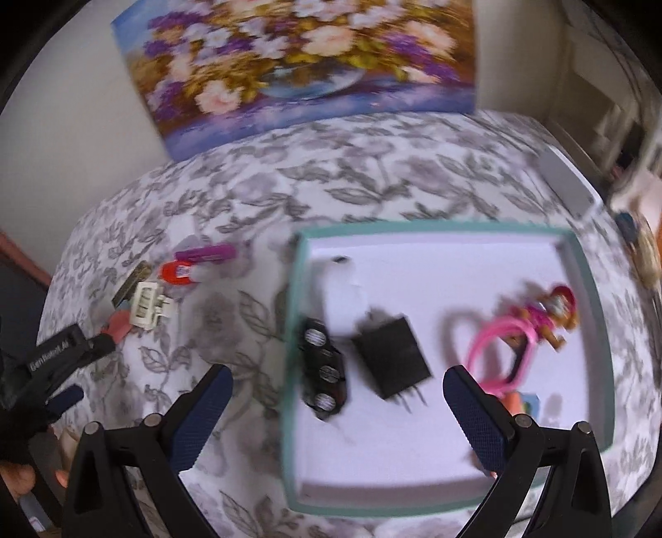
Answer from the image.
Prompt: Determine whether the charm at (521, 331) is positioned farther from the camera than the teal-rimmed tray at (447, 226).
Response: no

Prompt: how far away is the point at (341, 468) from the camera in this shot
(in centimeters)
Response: 16.1 centimeters

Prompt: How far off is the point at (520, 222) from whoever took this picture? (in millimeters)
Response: 227 millimeters

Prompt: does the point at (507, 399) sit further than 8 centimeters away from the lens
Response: yes

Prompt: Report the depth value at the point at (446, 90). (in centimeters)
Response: 29.6 centimeters

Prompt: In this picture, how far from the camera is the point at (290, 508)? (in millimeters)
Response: 128 millimeters

